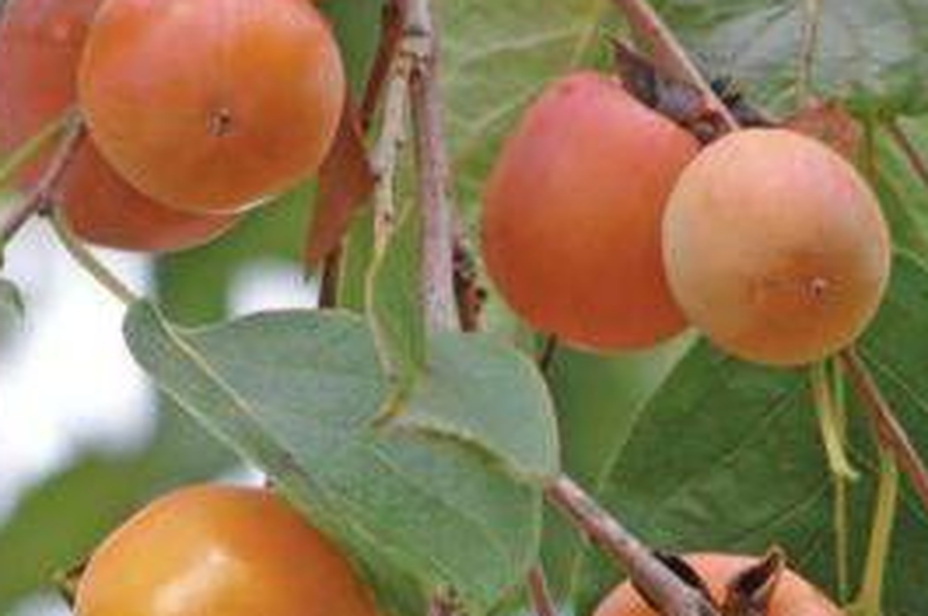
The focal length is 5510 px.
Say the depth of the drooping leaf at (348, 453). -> around 65.5cm
